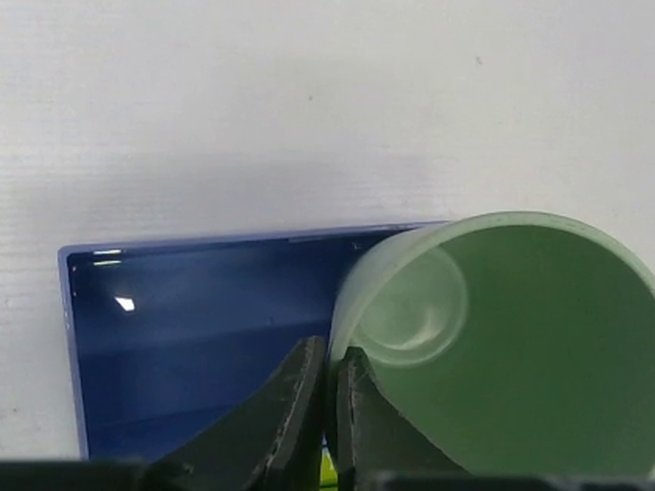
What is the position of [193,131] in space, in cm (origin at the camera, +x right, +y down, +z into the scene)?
(-5.6, -4.8, 26.4)

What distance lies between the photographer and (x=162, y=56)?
0.260m

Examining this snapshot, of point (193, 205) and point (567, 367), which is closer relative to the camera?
point (567, 367)

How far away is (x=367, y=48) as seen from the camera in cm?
29.7

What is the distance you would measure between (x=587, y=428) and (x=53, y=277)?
0.198 meters

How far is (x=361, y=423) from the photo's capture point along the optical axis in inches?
3.58

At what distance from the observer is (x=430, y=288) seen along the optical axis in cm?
21.2

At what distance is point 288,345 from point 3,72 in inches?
6.14

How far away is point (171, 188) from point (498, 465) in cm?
16.8

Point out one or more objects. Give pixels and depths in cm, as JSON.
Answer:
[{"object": "plain mint-green cup", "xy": [543, 358], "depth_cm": 18.0}]

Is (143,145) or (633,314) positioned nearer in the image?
(633,314)

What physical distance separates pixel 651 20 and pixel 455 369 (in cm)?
29.0

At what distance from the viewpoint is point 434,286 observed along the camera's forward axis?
8.34 inches

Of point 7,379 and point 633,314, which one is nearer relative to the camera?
point 633,314

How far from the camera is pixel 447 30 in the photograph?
0.315 metres

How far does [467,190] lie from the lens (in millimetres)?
320

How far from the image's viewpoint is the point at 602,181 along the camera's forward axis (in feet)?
1.175

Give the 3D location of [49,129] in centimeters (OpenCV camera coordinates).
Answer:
(-10.7, -4.4, 24.2)
